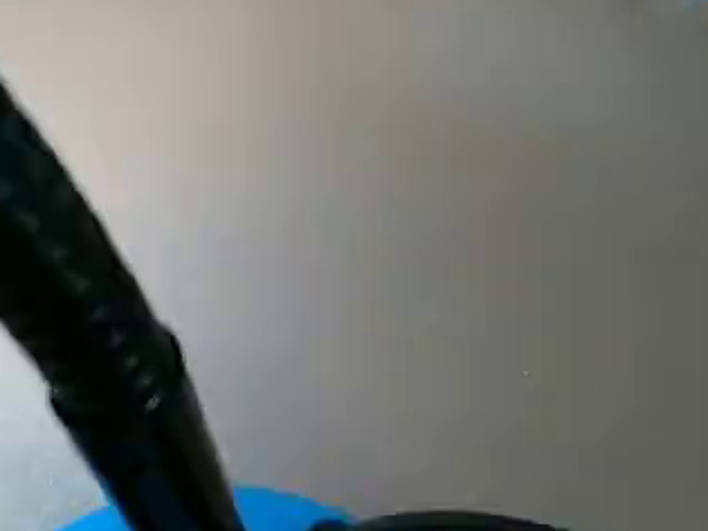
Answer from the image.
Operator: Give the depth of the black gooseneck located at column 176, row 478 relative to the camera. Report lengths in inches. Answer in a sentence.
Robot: The black gooseneck located at column 176, row 478 lies at roughly 3.2 inches from the camera.
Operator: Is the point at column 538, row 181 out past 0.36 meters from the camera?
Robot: nope
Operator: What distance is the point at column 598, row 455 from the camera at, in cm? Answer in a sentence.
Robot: The point at column 598, row 455 sits 20.4 centimeters from the camera.
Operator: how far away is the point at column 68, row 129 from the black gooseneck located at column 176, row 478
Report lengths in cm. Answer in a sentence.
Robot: The distance of the black gooseneck located at column 176, row 478 from the point at column 68, row 129 is about 22.0 centimeters.
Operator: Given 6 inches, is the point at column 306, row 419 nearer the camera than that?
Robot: nope
